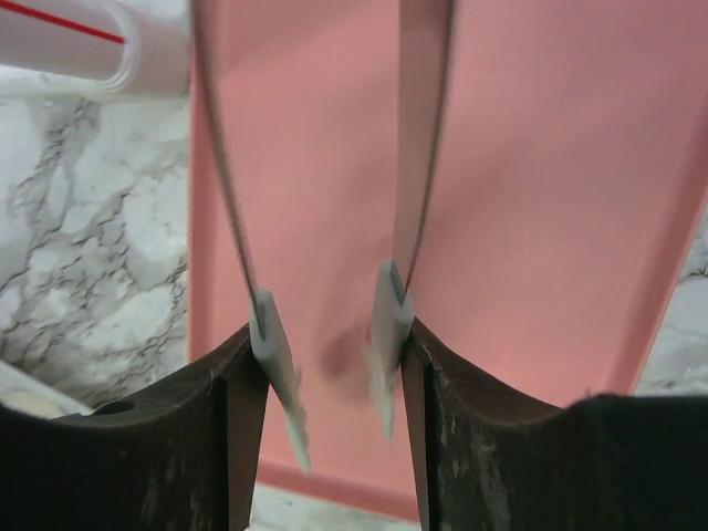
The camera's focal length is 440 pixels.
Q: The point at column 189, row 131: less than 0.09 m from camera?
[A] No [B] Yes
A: A
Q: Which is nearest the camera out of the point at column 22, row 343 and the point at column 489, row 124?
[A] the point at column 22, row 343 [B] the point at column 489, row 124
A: B
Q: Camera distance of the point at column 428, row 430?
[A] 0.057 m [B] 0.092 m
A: B
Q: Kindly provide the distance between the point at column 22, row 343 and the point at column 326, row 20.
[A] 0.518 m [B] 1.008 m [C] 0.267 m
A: C
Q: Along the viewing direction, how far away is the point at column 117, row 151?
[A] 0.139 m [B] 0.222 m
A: B
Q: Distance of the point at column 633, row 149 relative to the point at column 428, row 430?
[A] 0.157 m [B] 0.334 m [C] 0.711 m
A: A
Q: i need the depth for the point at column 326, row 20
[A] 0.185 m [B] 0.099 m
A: A
